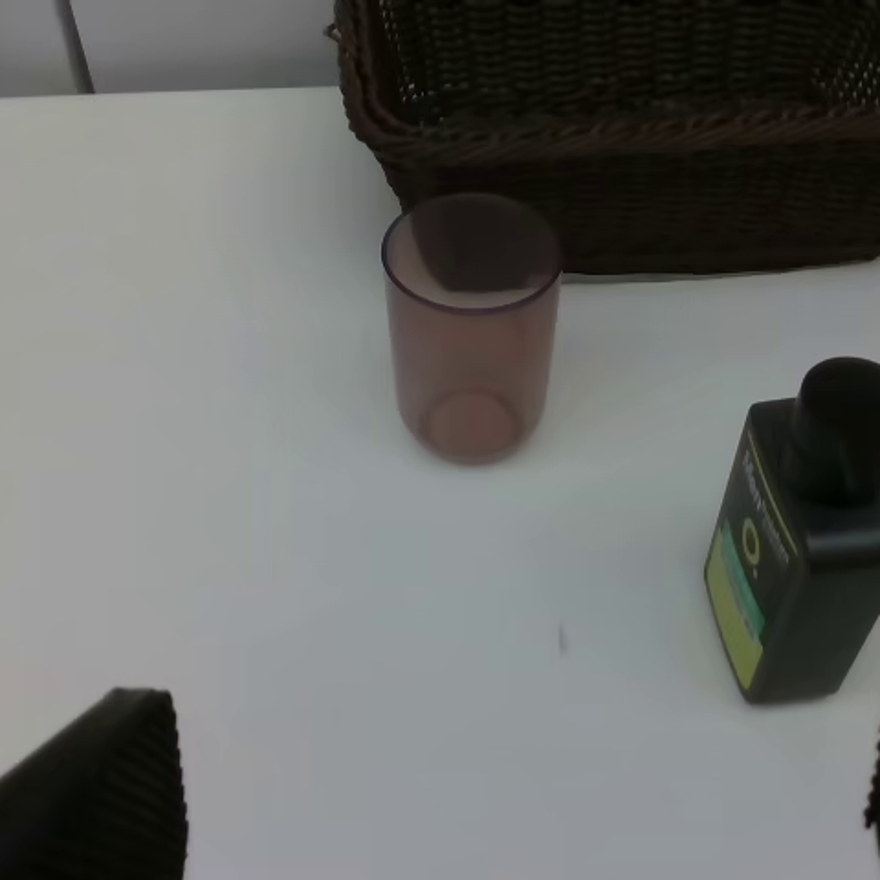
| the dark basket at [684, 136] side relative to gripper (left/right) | Right. |
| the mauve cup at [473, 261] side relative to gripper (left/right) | Left. |
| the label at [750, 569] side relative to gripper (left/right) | Right. |
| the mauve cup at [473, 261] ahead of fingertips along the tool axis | 32.9 cm. |
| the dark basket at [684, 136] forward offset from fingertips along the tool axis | 37.3 cm. |
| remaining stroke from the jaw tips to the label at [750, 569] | 22.8 cm. |
